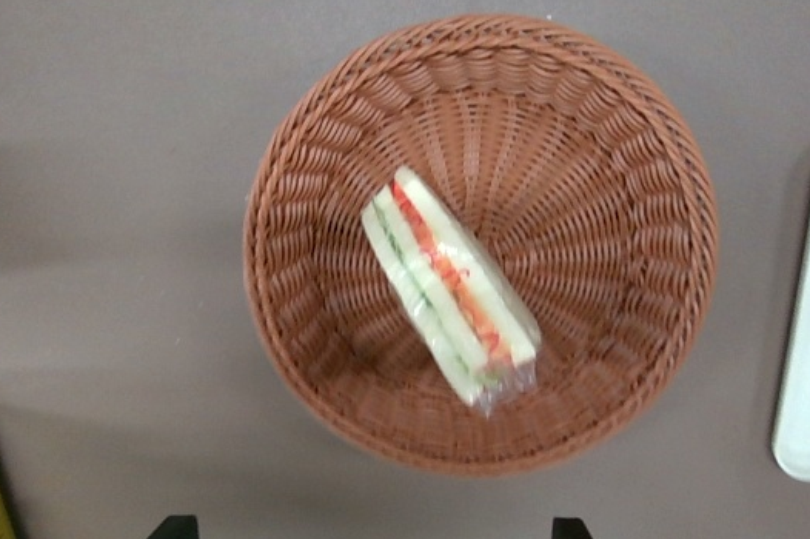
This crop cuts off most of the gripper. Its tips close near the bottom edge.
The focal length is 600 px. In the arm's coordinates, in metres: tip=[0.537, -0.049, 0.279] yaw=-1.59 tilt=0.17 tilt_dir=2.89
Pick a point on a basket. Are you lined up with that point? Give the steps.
Basket: pixel (605, 190)
Where the gripper would land: (413, 319)
Gap right in the picture ≈ 0.124 m
Gap up in the picture ≈ 0.064 m
Picture right, in the arm's axes = (cos(yaw), sin(yaw)) = (cos(-1.59), sin(-1.59)) = (-0.019, -1.000)
Picture up, in the arm's axes = (-sin(yaw), cos(yaw)) = (1.000, -0.019)
Move = gap right · picture right + gap up · picture up = 0.124 · (-0.019, -1.000) + 0.064 · (1.000, -0.019) = (0.062, -0.125) m
New position = tip + move = (0.537, -0.049) + (0.062, -0.125) = (0.599, -0.174) m
Distance to move = √(0.062² + (-0.125)²) = 0.140 m
Lined up (within 0.02 m)? 0.140 ≥ 0.02, so no
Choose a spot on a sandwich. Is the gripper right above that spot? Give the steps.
Sandwich: pixel (451, 305)
Where the gripper would land: (413, 319)
Gap right in the picture ≈ 0.022 m
Gap up in the picture ≈ 0.010 m
Picture right, in the arm's axes = (cos(yaw), sin(yaw)) = (cos(-1.59), sin(-1.59)) = (-0.019, -1.000)
Picture up, in the arm's axes = (-sin(yaw), cos(yaw)) = (1.000, -0.019)
Move = gap right · picture right + gap up · picture up = 0.022 · (-0.019, -1.000) + 0.010 · (1.000, -0.019) = (0.010, -0.022) m
New position = tip + move = (0.537, -0.049) + (0.010, -0.022) = (0.547, -0.071) m
Distance to move = √(0.010² + (-0.022)²) = 0.024 m
Lined up (within 0.02 m)? 0.024 ≥ 0.02, so no
